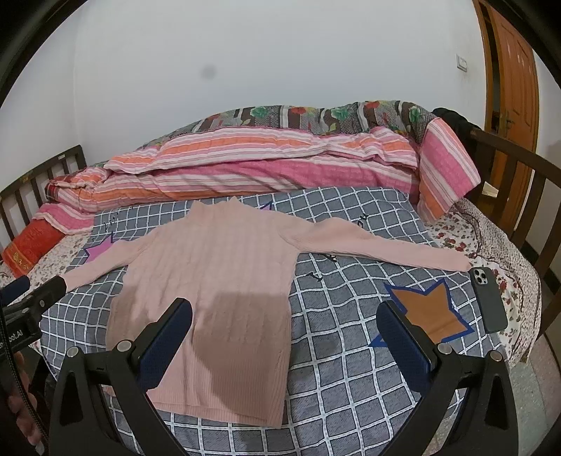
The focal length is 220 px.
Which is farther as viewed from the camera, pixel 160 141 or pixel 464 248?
pixel 160 141

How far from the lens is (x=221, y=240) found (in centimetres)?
46.5

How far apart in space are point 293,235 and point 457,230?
0.449 m

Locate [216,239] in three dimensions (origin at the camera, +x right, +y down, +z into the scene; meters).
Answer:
(-0.155, 0.000, 0.472)

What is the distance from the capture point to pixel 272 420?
183 millimetres

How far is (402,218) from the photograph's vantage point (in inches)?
19.02

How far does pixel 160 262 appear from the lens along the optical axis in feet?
1.310

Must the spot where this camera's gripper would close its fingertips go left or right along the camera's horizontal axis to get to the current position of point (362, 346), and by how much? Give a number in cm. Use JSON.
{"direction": "right", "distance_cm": 10.2}

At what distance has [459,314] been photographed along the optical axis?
25.3 centimetres

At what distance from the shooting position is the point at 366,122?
0.591 m

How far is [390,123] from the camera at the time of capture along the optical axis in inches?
21.93

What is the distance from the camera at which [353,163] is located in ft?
1.830

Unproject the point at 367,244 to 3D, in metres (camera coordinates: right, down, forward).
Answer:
(0.164, 0.010, 0.411)

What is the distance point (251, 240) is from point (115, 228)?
1.540ft

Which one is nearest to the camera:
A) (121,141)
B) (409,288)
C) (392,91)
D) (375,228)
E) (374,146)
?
(409,288)

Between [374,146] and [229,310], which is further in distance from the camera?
[374,146]

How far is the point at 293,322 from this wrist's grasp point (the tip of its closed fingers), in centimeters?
17.6

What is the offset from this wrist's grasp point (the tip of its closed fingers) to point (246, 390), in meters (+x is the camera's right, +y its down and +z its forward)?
(-0.048, 0.145, 0.082)

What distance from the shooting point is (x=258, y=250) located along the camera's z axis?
0.424 metres

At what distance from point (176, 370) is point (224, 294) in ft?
0.465

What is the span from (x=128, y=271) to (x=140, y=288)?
0.084m

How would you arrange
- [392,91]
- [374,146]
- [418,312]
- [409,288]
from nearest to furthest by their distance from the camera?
[418,312] < [409,288] < [374,146] < [392,91]

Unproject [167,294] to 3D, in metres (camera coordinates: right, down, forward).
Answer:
(-0.200, 0.094, 0.322)

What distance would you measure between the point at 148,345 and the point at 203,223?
497mm

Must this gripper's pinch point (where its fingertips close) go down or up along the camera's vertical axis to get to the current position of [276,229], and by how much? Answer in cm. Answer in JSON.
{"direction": "up", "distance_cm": 5.8}

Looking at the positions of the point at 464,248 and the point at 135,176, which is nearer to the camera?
the point at 464,248

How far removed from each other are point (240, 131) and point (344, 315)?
57.7cm
